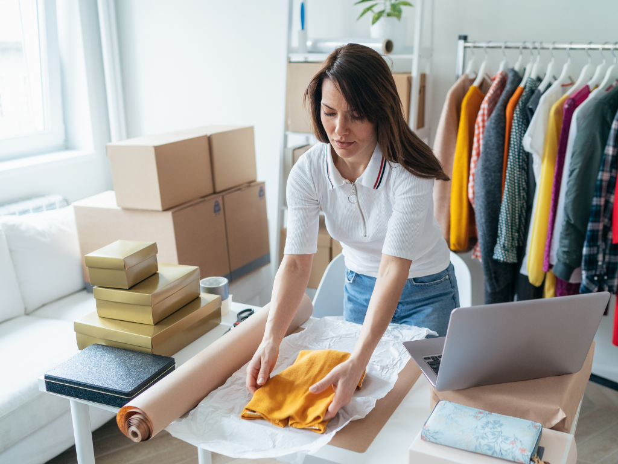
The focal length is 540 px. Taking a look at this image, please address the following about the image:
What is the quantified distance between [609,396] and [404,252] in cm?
170

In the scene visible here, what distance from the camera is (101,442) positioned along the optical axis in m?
1.97

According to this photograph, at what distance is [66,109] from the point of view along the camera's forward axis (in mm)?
3084

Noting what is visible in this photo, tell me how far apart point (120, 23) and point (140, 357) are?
262cm

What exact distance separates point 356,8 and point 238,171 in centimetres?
101

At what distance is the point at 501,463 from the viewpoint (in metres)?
0.73

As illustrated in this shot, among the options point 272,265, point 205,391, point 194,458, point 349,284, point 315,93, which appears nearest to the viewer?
point 205,391

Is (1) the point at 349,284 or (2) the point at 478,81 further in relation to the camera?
(2) the point at 478,81

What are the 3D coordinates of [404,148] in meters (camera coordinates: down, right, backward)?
(-0.17, 0.20, -1.13)

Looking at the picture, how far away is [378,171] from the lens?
115 centimetres

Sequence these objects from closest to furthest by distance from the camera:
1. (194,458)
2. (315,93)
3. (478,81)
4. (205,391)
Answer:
(205,391), (315,93), (194,458), (478,81)

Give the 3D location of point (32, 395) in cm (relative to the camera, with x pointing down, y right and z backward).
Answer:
(51, -86, -167)

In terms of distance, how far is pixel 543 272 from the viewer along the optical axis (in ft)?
6.79

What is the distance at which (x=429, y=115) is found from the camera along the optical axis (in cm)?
258

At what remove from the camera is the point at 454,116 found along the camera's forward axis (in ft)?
7.31

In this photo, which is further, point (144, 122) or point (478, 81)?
point (144, 122)

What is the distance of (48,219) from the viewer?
2.33m

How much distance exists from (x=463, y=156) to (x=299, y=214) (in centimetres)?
119

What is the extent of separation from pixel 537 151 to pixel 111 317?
5.13 feet

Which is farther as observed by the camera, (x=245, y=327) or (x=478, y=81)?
(x=478, y=81)

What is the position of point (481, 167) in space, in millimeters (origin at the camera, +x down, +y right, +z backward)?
(-248, 665, -2076)

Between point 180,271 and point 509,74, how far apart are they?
5.13 ft

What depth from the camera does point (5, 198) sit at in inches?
100
